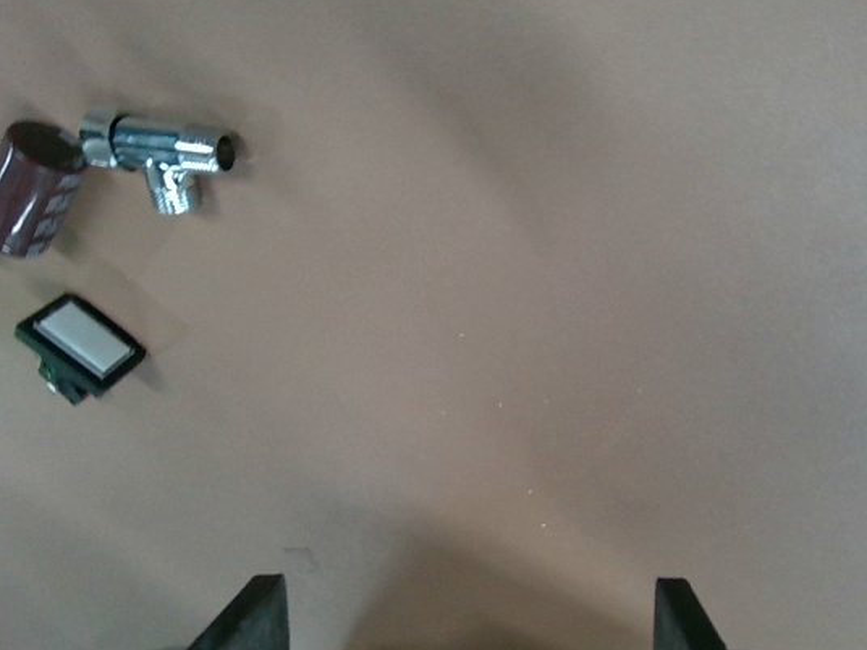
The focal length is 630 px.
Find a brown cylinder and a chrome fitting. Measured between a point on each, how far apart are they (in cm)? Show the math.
Brown cylinder: at (39, 165), depth ≈ 26.3 cm
Chrome fitting: at (172, 154), depth ≈ 25.4 cm
Offset in the image plane ≈ 6.1 cm
Depth offset = 26.3 − 25.4 = 0.9 cm
Total distance = √(offset in the image plane² + depth offset²) = √(6.1² + 0.9²) = 6.2 cm
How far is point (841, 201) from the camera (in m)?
0.23
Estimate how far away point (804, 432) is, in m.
0.29
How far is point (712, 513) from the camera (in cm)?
32.9
